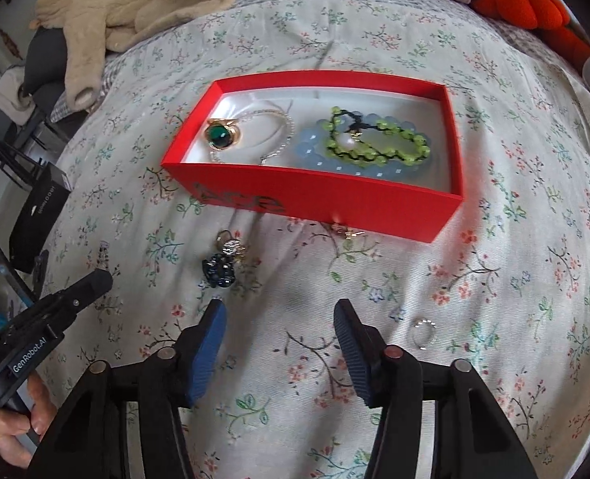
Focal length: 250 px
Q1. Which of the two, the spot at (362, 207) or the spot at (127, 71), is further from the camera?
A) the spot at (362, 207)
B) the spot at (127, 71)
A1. B

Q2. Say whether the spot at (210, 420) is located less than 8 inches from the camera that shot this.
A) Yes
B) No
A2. A

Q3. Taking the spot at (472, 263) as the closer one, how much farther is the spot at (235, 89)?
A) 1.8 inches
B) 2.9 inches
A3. A

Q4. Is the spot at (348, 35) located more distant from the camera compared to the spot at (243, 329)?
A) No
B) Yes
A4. B

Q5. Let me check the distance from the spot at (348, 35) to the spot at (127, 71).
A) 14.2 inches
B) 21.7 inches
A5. B

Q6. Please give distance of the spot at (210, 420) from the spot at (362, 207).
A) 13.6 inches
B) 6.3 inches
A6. B

